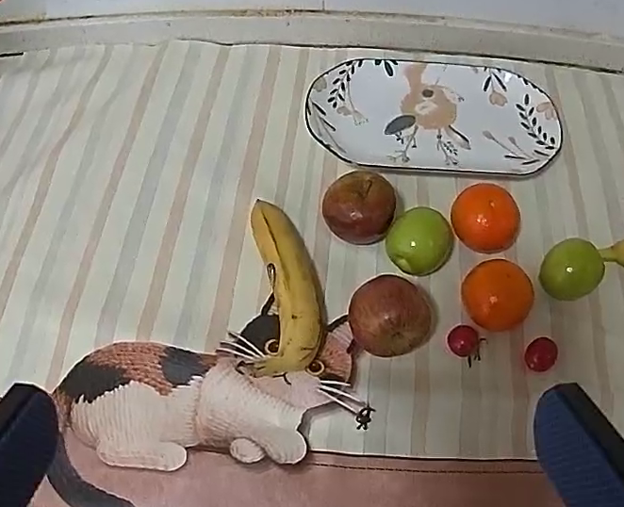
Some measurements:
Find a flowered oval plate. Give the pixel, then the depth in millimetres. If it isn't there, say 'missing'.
432,130, 599 mm
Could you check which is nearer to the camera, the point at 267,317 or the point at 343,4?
the point at 267,317
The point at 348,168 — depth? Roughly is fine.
about 583 mm
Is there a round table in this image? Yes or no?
no
